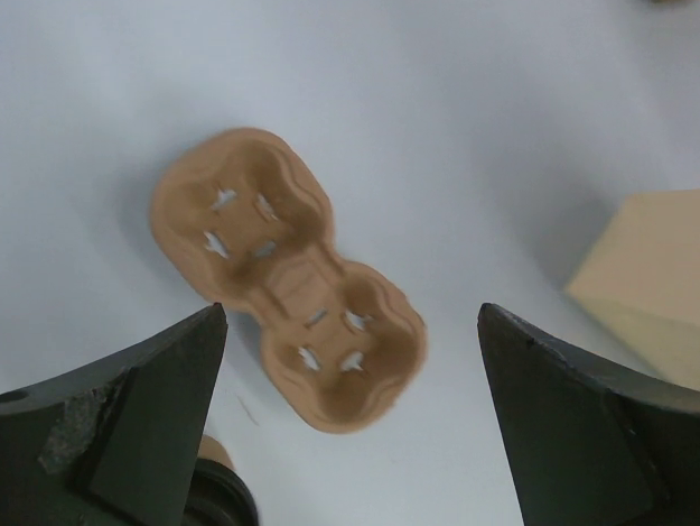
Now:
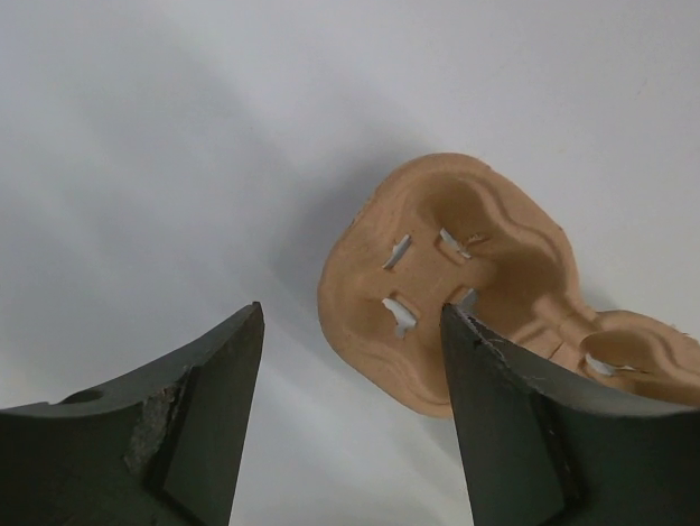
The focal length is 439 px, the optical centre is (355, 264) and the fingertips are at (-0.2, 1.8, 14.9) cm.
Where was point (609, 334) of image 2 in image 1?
[353, 282]
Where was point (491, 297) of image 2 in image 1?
[285, 248]
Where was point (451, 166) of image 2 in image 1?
[262, 137]
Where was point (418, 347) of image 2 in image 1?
[222, 265]
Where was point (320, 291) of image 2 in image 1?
[153, 206]
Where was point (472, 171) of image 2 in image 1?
[275, 144]
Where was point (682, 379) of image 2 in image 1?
[395, 321]
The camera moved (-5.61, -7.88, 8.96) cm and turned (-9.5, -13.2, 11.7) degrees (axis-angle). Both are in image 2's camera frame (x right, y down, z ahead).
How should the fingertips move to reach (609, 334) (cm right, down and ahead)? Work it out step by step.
Match in image 1: (353, 282)
Lens distortion: small
Without the rotation = (353, 282) rotated by (9.5, 13.2, -11.7) degrees = (452, 198)
Parallax in x = 452 - 609 = -157 px
Pixels from centre = 452 - 355 = 97 px
Depth = (focal length * move right - pixels from centre * move ahead) / parallax = (439 * (-5.61) - 97 * 8.96) / (-157) = (-2462.79 - 869.12) / (-157) = -3331.91 / (-157) = 21.2 cm
Right of the camera = (x - centre x) * depth / focal length = (609 - 355) * 21.2 / 439 = 12.3 cm
Down from the camera = (y - centre y) * depth / focal length = (334 - 264) * 21.2 / 439 = 3.4 cm
Offset = (right, down, depth) - fingertips = (12.3, 3.4, 21.2) - (-0.2, 1.8, 14.9) = (12.5, 1.6, 6.3) cm
Between the fingers? no
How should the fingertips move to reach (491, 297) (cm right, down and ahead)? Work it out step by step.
Match in image 1: (285, 248)
Lens distortion: small
Without the rotation = (285, 248) rotated by (9.5, 13.2, -11.7) degrees = (377, 179)
Parallax in y = 179 - 297 = -118 px
Pixels from centre = 179 - 264 = -85 px
Depth = (focal length * move down - pixels from centre * move ahead) / parallax = (439 * (-7.88) - (-85) * 8.96) / (-118) = (-3459.32 - (-761.6)) / (-118) = -2697.72 / (-118) = 22.9 cm
Right of the camera = (x - centre x) * depth / focal length = (491 - 355) * 22.9 / 439 = 7.1 cm
Down from the camera = (y - centre y) * depth / focal length = (297 - 264) * 22.9 / 439 = 1.7 cm
Offset = (right, down, depth) - fingertips = (7.1, 1.7, 22.9) - (-0.2, 1.8, 14.9) = (7.3, -0.1, 8.0) cm
Between the fingers? no
